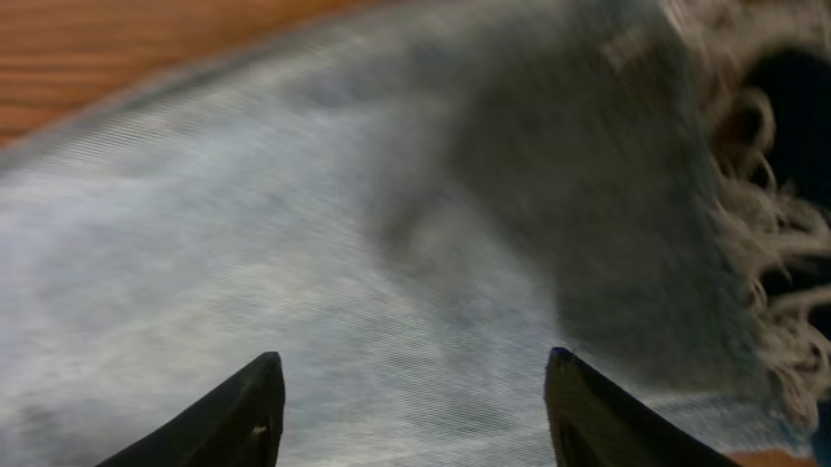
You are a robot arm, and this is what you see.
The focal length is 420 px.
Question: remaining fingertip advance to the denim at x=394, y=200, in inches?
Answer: About 1.8 inches.

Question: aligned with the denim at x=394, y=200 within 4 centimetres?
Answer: yes

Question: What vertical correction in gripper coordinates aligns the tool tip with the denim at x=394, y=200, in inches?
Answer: Up 1.1 inches.

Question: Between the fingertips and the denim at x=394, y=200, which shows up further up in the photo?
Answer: The denim at x=394, y=200.

